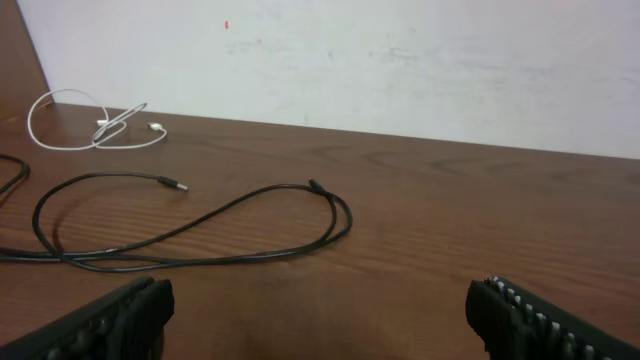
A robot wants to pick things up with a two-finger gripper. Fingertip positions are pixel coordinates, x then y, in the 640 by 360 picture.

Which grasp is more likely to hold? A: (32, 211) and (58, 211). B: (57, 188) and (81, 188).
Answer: A

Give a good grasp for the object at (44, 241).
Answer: [[22, 230], [57, 220]]

